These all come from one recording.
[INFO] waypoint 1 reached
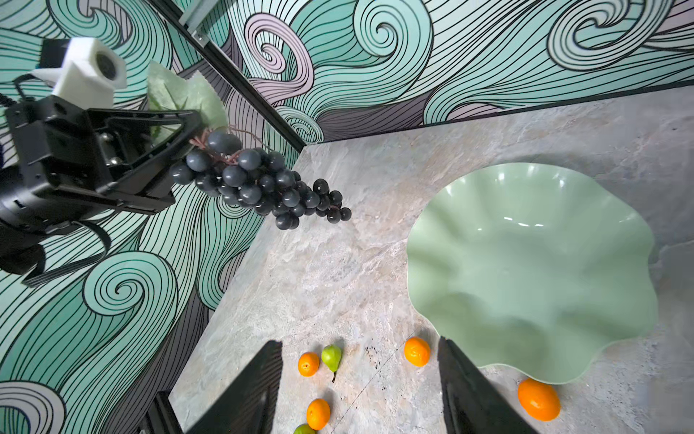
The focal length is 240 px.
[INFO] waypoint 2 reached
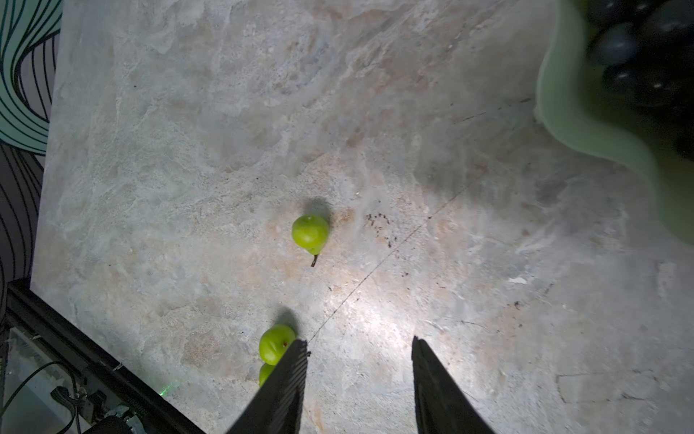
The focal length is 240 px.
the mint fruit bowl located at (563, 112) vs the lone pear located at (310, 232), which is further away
lone pear
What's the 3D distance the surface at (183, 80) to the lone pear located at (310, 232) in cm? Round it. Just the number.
22
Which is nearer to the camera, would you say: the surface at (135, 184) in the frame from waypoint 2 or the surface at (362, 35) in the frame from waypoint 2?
surface at (362, 35) in the frame from waypoint 2
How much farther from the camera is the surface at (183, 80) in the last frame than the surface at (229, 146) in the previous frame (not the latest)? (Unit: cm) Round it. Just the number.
5
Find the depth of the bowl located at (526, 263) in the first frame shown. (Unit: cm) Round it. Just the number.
30
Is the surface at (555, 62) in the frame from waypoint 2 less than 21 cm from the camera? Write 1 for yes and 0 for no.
1
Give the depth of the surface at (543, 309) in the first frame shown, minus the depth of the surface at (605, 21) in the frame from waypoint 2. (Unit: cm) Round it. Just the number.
15
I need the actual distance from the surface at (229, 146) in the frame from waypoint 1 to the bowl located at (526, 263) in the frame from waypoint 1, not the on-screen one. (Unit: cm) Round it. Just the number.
35
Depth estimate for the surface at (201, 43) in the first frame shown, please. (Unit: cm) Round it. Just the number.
59
